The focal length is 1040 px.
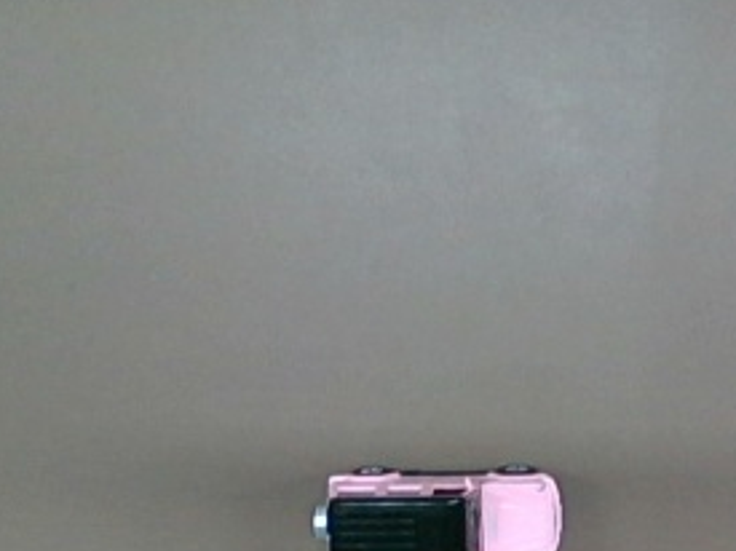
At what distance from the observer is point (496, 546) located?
537 millimetres

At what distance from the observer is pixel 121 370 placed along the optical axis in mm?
601

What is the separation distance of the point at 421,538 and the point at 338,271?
0.15m

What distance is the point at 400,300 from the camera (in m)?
0.58

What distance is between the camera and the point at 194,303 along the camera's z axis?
59.5cm

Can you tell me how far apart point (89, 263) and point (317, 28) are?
0.592 ft

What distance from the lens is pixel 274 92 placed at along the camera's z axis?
1.930ft

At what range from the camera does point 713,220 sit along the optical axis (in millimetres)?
559

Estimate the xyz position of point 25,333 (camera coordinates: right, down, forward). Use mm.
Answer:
(-189, 34, 607)

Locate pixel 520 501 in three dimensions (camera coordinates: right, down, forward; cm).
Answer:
(8.1, 12.0, 53.7)

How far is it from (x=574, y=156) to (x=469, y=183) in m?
0.06

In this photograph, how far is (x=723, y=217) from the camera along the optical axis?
1.832ft

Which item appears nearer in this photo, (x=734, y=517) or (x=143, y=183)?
(x=734, y=517)

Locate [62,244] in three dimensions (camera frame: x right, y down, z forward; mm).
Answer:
(-166, -15, 604)

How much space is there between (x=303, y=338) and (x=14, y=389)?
0.17 m

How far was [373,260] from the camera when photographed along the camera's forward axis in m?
0.58

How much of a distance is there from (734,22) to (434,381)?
25.6 centimetres

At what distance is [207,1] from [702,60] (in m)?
0.27

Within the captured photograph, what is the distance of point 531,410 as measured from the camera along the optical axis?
573 mm
